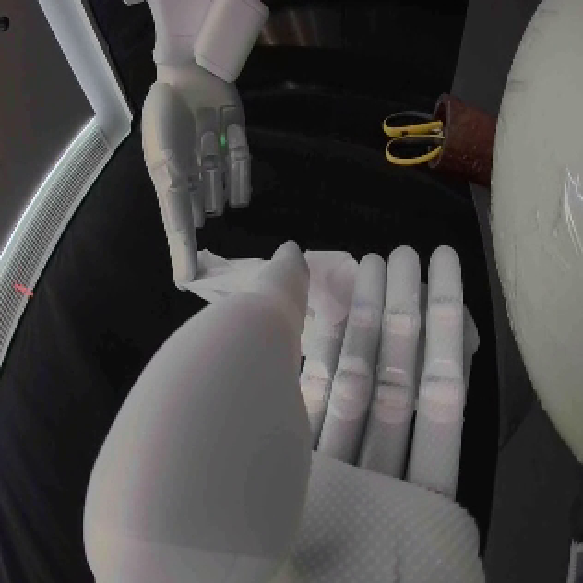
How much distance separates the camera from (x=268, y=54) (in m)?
0.927

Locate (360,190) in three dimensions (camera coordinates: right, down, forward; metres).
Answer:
(0.222, -0.259, 0.777)

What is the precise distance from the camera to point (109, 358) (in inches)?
25.83

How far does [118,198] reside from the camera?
980 mm

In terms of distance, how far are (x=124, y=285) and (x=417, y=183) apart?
3.410 feet

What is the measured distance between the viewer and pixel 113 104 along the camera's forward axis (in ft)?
3.552

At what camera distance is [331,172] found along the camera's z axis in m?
0.823

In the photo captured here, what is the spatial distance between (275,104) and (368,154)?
0.462 m

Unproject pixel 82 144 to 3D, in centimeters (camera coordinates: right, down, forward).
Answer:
(-109.4, -68.3, 98.6)

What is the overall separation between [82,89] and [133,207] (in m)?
0.714

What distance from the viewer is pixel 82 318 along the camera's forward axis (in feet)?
2.423

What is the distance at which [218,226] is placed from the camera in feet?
2.590

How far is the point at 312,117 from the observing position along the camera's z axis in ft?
3.106

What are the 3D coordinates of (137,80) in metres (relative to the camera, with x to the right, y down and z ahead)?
(-0.823, -0.993, 1.082)

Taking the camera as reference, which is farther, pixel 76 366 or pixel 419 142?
pixel 76 366

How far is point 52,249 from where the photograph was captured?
93.9 cm

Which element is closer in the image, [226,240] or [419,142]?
[419,142]

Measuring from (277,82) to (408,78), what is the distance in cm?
55.4

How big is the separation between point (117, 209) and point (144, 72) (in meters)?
0.673

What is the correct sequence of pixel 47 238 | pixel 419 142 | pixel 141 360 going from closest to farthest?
1. pixel 419 142
2. pixel 141 360
3. pixel 47 238

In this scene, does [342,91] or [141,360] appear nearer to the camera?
[141,360]

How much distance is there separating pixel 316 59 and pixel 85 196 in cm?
128.1

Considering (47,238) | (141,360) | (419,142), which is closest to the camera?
(419,142)
